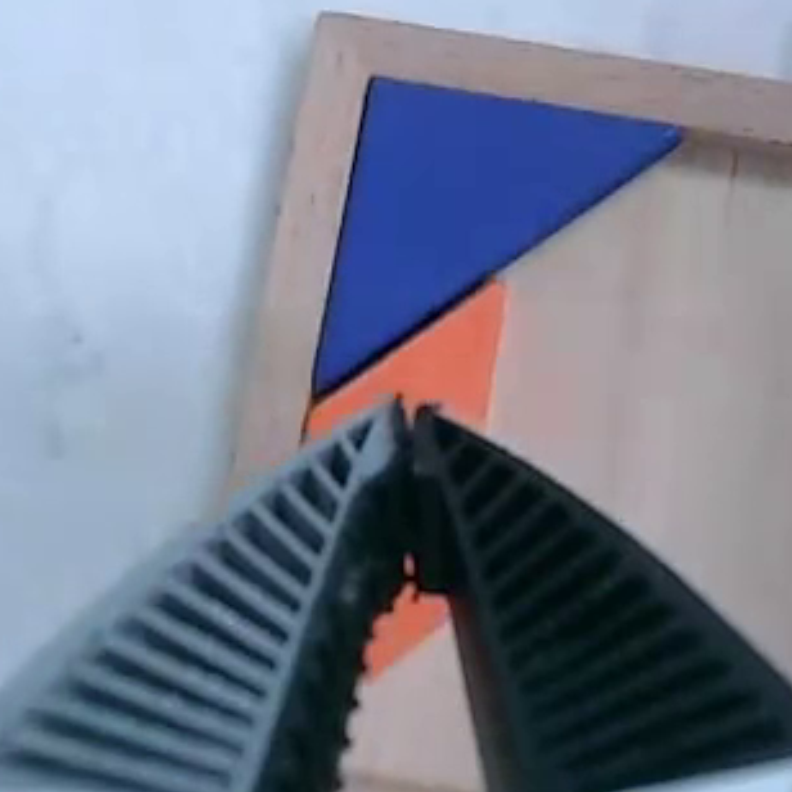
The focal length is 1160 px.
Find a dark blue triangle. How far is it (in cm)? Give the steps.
Pixel: (466, 181)
Opposite edges: (370, 83), (501, 268)
Size in the image = √((501 − 370)² + (268 − 83)²) = 227 px
True size ≈ 3.6 cm
Distance = focal length × true size ÷ size in the image = 1160 × 3.6 ÷ 227 = 18.4 cm
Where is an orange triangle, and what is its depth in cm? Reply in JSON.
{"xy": [443, 363], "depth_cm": 17.8}
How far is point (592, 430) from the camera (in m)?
0.175
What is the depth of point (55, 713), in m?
0.086
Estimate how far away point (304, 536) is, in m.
0.109
